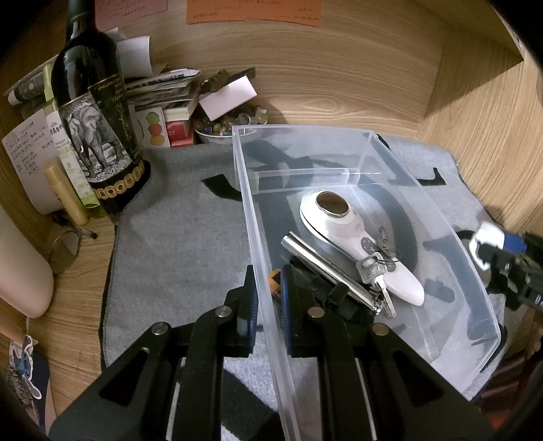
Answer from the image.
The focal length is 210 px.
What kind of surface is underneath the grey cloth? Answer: The grey cloth lies on a wooden surface.
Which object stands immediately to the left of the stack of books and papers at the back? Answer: A dark bottle with a picture on its label stands to the left of the stack.
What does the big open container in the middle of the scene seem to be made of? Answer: It seems to be made of clear plastic.
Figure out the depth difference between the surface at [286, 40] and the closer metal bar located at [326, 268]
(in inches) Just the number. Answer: 3.1
